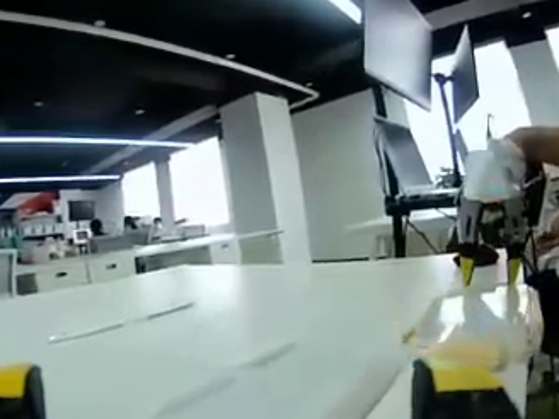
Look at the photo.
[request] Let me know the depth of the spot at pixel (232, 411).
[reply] around 10.4 inches
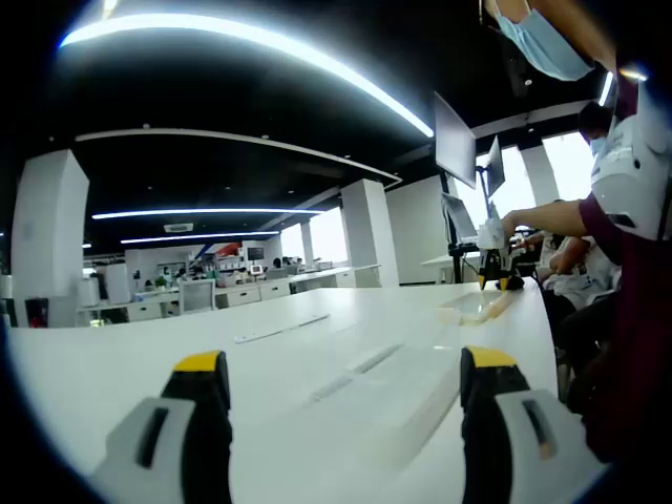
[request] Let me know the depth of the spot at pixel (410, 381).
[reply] around 9.4 inches
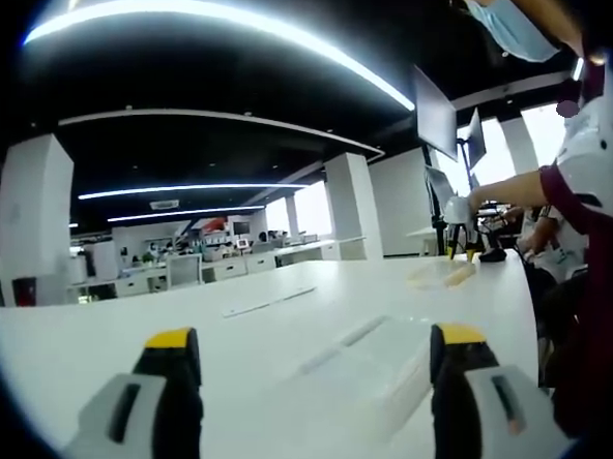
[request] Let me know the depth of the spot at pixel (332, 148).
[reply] around 186.8 inches
